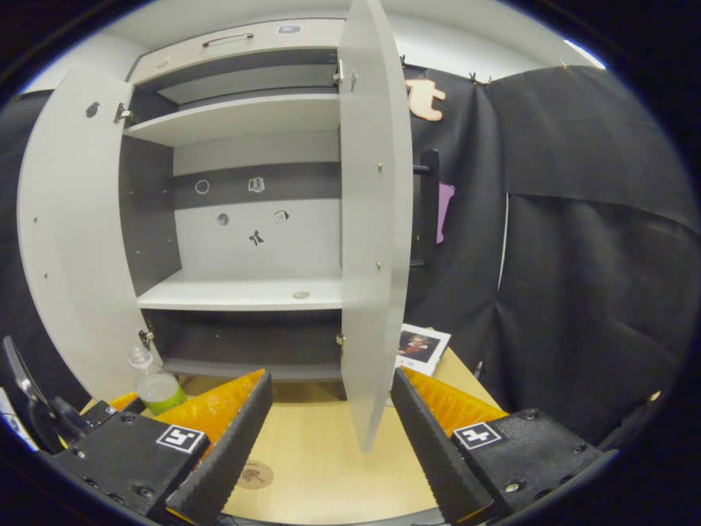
> Need depth of the surface at (335, 287) from the camera.
A) 0.30 m
B) 0.17 m
C) 0.56 m
D) 1.02 m
C) 0.56 m
> Please identify which of the surface at (394, 187) and the cabinet at pixel (244, 173) is nearest the camera.
A) the cabinet at pixel (244, 173)
B) the surface at (394, 187)
B) the surface at (394, 187)
> The photo card at pixel (422, 347) — depth?
A) 0.66 m
B) 0.30 m
C) 0.06 m
D) 0.14 m
A) 0.66 m
> Looking at this photo, what's the depth of the surface at (271, 162)?
A) 0.64 m
B) 1.25 m
C) 2.44 m
A) 0.64 m
> Depth of the surface at (274, 337) from the viewer?
A) 2.57 m
B) 1.34 m
C) 0.70 m
D) 0.37 m
C) 0.70 m
